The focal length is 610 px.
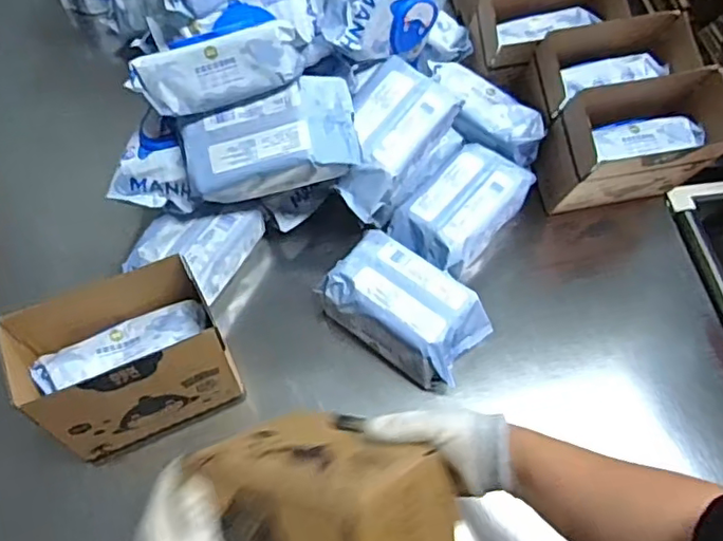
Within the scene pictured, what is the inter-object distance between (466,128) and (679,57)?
0.962ft

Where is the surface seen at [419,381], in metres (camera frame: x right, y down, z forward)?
(0.068, 0.131, 0.719)

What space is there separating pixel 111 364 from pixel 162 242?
166mm

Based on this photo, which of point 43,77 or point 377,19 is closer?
point 377,19

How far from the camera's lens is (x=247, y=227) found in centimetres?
76.4

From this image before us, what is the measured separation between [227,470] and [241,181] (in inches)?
12.50

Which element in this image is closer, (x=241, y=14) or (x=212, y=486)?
(x=212, y=486)

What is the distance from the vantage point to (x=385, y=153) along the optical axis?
720 mm

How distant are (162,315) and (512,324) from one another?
42.7cm

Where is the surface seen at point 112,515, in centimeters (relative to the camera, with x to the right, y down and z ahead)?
(-27.8, 27.3, 68.3)

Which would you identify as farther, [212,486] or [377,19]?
[377,19]

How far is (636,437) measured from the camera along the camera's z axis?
698 mm

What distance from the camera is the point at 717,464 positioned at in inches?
27.37

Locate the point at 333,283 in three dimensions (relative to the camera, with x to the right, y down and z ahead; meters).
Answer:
(-0.033, 0.015, 0.718)

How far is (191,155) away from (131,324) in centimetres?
19.8

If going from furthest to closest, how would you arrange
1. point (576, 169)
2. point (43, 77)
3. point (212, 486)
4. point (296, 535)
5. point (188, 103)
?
point (43, 77), point (576, 169), point (188, 103), point (212, 486), point (296, 535)

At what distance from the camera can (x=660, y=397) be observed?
72.3cm

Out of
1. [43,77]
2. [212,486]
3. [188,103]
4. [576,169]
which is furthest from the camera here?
[43,77]

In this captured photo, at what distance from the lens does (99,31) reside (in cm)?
103.9

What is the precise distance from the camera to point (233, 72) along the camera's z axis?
65.9 centimetres

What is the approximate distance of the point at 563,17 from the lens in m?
0.865

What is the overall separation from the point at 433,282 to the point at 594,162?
233mm

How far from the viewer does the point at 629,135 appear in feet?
2.492
